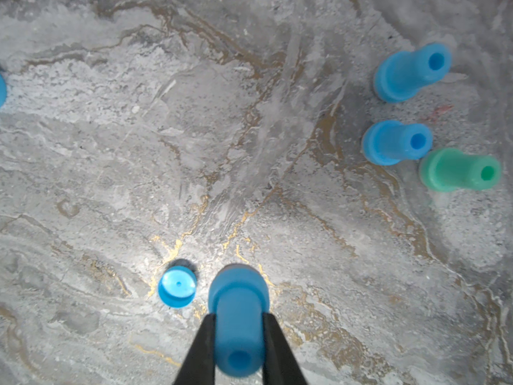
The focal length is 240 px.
Toward which side of the image, left or right, must the small blue plastic stamp @ <394, 141> move to be horizontally centred? Left
which way should the green cap @ <451, 169> move sideways to be horizontally centered in the image? one word please. Left
From what you can see, is the green cap @ <451, 169> too wide to fit between fingers opened to 0.05m? Reply YES or NO. NO
